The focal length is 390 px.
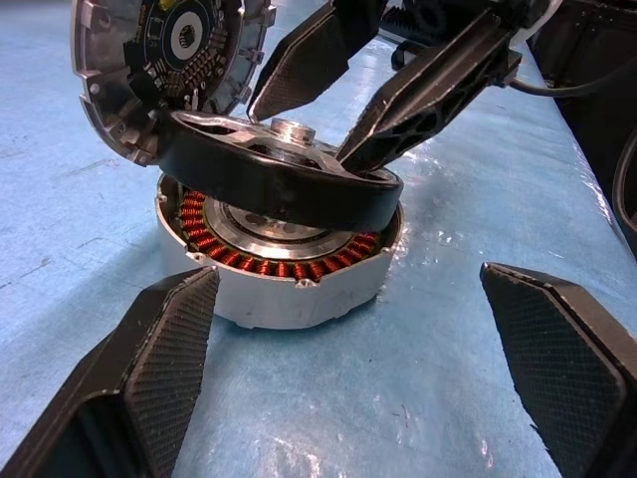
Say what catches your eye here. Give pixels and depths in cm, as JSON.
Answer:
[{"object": "lid", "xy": [170, 49], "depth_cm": 11.1}, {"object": "motor housing", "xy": [289, 295], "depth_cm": 12.1}]

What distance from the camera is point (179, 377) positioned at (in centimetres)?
7.6

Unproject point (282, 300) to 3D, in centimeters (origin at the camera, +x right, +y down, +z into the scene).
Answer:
(-1.1, 1.8, 12.2)

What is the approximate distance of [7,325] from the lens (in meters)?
0.124

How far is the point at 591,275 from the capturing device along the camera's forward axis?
0.648 ft

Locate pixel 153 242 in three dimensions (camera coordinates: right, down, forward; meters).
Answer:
(-0.070, 0.000, 0.166)

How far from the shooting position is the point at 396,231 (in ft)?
0.495

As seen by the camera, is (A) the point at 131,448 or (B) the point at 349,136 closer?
(A) the point at 131,448

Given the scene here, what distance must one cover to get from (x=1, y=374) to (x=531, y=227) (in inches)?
9.76

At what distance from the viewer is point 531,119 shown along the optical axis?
0.395 m

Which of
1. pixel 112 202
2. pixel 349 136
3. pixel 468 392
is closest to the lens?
pixel 349 136

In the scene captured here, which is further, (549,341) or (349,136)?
(349,136)

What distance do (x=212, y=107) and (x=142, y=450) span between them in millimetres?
116

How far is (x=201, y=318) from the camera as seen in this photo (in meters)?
0.090

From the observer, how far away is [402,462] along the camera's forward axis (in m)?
0.111

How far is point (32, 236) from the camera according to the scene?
6.18 inches

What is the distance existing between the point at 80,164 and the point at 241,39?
0.405 ft

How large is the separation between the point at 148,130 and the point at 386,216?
76 mm
